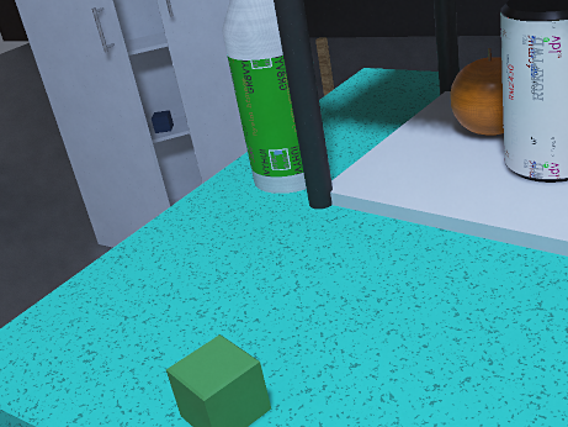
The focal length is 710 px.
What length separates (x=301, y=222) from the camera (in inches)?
20.88

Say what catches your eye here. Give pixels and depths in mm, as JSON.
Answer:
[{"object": "can", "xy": [552, 83], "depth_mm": 457}, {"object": "cube", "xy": [219, 390], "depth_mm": 340}, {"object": "bottle", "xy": [261, 74], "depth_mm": 528}]

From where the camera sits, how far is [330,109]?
720 millimetres

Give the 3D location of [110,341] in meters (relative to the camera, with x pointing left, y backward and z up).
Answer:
(0.106, -0.444, -0.078)

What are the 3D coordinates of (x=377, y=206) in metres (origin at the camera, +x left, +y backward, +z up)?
(-0.069, -0.517, 0.005)

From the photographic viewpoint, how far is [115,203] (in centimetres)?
228.1

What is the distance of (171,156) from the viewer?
8.418ft

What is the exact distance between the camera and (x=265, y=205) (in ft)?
1.849

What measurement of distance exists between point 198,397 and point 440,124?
0.368 meters

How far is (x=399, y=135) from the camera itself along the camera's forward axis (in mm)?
610

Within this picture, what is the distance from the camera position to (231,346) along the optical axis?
0.365 metres

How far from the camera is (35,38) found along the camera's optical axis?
209.2 centimetres
